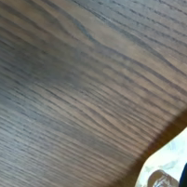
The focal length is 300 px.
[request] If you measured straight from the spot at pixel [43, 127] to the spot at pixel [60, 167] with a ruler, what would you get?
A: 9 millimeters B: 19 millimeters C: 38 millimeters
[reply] C
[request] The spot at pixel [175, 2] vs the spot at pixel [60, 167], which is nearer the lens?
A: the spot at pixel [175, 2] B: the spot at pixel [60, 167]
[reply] A
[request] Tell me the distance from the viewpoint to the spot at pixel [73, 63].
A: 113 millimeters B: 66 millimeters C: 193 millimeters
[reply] C
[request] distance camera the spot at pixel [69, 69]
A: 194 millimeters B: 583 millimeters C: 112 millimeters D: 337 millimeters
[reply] A
